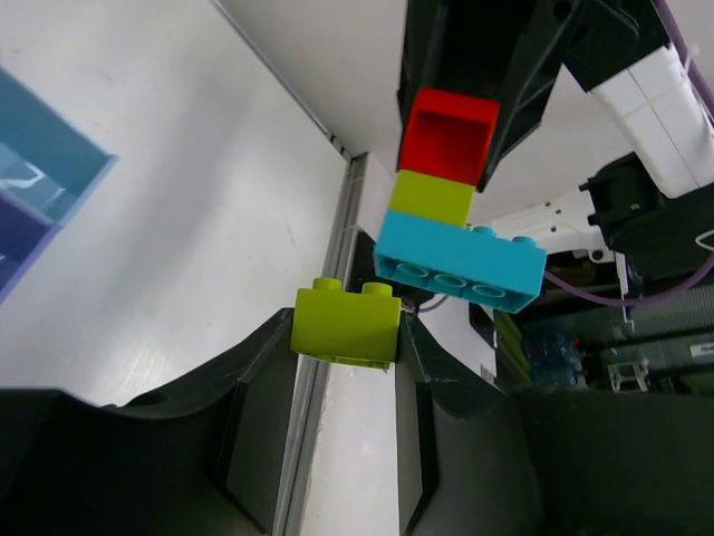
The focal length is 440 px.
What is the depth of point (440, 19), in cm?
19.6
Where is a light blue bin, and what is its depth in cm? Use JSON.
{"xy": [52, 166], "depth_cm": 33.7}
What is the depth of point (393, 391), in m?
0.677
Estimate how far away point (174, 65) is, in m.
0.492
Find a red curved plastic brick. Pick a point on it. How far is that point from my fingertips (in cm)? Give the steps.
Where the fingertips would meet: at (339, 321), depth ≈ 14.9 cm
Red curved plastic brick: at (450, 128), depth ≈ 17.0 cm
Forward = object depth - fingertip depth = 17.0 - 14.9 = 2.1 cm
Right of the fingertips ≈ 4.2 cm
Down from the fingertips ≈ -7.2 cm
Straight-line distance = √(forward² + right² + down²) = √(2.1² + 4.2² + (-7.2)²) = 8.6 cm
